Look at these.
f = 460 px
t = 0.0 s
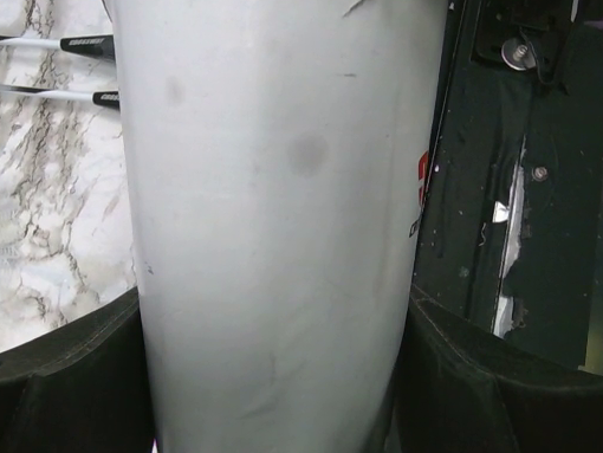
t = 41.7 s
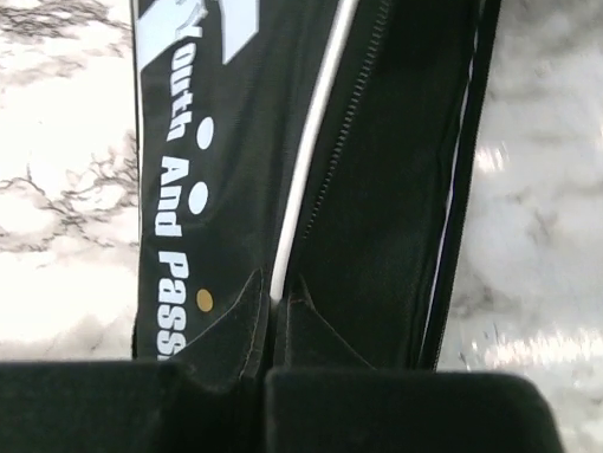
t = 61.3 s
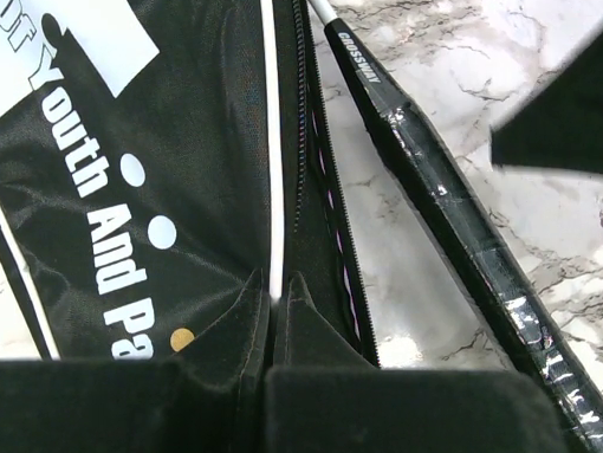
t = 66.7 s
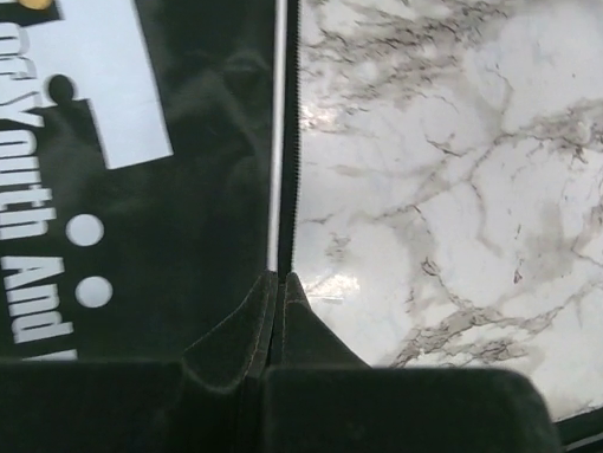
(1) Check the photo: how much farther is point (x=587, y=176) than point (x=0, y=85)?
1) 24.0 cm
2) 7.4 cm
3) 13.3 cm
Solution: 3)
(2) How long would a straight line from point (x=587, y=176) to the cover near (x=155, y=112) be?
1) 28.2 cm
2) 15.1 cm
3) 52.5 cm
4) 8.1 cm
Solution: 1)
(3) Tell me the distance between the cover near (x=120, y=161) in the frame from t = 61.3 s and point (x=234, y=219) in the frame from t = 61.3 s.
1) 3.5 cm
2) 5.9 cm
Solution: 2)
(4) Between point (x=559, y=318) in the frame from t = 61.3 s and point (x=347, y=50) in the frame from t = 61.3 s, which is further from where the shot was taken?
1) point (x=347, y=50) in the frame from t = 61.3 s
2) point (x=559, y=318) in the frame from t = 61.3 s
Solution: 2)
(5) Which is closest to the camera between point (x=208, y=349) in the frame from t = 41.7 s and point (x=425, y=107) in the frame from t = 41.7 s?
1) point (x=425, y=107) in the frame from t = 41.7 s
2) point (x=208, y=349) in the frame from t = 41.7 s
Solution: 2)
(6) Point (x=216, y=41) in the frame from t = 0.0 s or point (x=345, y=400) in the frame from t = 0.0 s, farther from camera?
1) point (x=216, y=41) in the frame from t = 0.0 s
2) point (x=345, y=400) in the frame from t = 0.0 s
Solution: 2)
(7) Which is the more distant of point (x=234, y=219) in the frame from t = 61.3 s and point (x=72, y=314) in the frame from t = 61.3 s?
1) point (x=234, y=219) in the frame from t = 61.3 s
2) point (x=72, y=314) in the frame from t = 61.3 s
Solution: 2)
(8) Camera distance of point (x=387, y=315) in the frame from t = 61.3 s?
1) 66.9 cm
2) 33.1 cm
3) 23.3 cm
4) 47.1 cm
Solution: 3)
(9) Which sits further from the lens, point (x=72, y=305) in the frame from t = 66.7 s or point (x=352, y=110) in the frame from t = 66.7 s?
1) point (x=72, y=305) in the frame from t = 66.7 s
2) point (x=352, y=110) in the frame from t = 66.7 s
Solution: 2)
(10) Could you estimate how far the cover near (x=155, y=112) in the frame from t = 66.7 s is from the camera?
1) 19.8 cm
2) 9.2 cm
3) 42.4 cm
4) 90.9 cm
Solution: 1)
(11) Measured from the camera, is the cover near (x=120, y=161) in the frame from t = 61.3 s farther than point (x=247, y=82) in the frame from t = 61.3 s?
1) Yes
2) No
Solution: 1)
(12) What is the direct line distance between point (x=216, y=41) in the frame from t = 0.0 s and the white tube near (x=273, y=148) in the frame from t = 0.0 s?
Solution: 1.7 cm
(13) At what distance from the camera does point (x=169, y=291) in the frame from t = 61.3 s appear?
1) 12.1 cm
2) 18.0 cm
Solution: 2)
